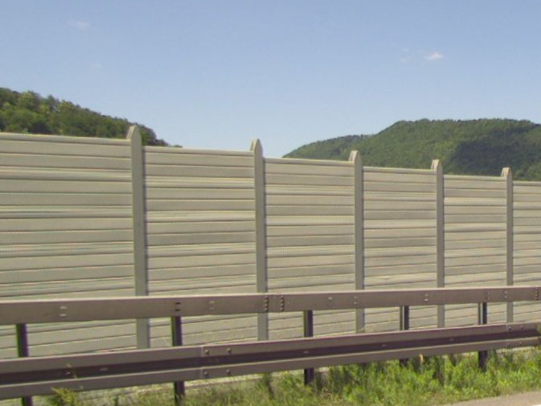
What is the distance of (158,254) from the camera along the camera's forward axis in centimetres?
1237

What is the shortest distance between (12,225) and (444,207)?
25.7ft

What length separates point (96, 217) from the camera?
1194 cm

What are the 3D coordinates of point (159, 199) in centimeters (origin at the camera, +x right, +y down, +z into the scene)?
(-160, -4, 1240)

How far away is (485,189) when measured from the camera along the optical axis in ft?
52.1

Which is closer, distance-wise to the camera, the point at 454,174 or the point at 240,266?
the point at 240,266

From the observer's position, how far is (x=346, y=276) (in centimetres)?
1411

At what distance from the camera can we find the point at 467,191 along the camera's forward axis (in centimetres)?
1566

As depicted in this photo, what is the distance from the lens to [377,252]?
14470 mm

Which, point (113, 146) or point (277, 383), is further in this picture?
point (113, 146)

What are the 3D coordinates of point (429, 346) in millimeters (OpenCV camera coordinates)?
(1779, 1540, 8738)

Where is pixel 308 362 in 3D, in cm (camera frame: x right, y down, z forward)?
(38, 153, 794)

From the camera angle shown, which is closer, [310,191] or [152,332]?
[152,332]

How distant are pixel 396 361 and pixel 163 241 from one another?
507cm

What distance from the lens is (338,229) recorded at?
1400 centimetres

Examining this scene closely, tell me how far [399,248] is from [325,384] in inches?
253

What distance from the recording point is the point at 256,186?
521 inches

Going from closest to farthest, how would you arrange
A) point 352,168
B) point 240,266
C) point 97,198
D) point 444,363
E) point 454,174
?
point 444,363
point 97,198
point 240,266
point 352,168
point 454,174

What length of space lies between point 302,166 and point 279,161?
0.44 metres

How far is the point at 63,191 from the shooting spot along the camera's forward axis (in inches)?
463

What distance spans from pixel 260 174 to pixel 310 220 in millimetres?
1206

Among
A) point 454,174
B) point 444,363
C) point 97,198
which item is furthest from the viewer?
point 454,174

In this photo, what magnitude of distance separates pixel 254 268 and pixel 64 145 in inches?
134
